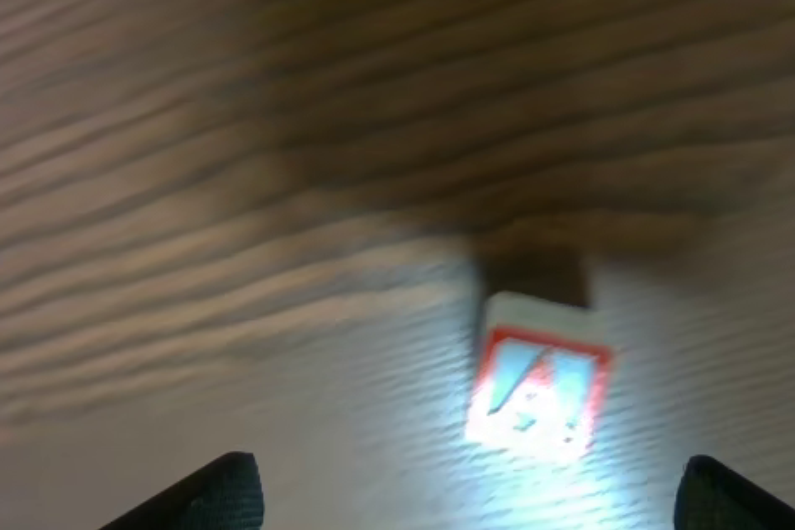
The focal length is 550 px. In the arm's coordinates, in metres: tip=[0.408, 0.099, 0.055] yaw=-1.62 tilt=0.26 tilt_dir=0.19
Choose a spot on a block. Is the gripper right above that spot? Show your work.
Block: at (542, 394)
Where the gripper would land: (469, 402)
Error right in the picture ≈ 0.017 m
Error up in the picture ≈ 0.003 m
Picture right, in the arm's axes = (cos(yaw), sin(yaw)) = (cos(-1.62), sin(-1.62)) = (-0.049, -0.999)
Picture up, in the arm's axes = (-sin(yaw), cos(yaw)) = (0.999, -0.049)
Move = error right × picture right + error up × picture up = 0.017 × (-0.049, -0.999) + 0.003 × (0.999, -0.049) = (0.002, -0.017) m
Goal = tip + move = (0.408, 0.099) + (0.002, -0.017) = (0.410, 0.082) m
Distance to move = √(0.002² + (-0.017)²) = 0.017 m
Lined up (within 0.02 m)? 0.017 < 0.02, so yes
